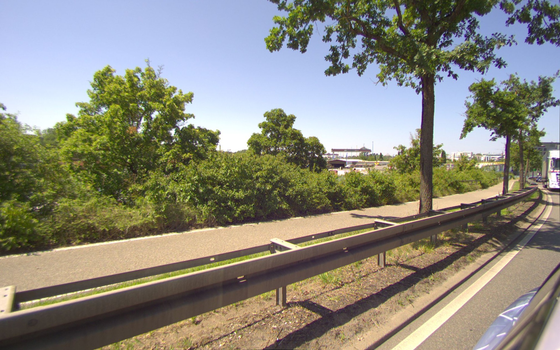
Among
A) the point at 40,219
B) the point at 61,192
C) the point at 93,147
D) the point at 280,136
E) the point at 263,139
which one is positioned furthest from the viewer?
the point at 280,136

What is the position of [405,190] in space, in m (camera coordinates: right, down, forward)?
(5.82, 0.83, 13.00)

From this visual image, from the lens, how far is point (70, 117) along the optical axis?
807cm

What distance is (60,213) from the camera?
4837 millimetres

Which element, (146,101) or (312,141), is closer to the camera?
(146,101)

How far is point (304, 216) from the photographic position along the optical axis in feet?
25.5

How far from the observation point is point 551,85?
22022 millimetres

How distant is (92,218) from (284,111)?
13740 mm

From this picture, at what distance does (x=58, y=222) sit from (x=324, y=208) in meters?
6.61

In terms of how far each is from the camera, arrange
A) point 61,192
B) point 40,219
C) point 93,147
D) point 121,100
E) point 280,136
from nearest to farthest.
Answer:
point 40,219 → point 61,192 → point 93,147 → point 121,100 → point 280,136

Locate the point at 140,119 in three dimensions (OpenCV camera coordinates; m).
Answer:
(-3.94, -1.46, 8.41)

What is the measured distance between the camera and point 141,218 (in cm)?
553

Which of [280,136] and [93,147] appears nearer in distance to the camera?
[93,147]

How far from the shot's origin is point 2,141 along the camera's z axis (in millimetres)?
4920

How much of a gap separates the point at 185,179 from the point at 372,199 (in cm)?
722

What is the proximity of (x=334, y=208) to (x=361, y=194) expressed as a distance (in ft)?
5.82

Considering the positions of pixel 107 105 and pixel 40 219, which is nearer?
pixel 40 219

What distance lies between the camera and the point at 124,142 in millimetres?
7271

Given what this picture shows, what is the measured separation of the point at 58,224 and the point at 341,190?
303 inches

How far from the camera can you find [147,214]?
5.65 metres

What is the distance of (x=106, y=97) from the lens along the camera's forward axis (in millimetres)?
7440

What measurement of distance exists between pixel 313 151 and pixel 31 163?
14.7 meters

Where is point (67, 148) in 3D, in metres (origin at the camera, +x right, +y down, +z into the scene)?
(-4.44, -0.48, 6.17)
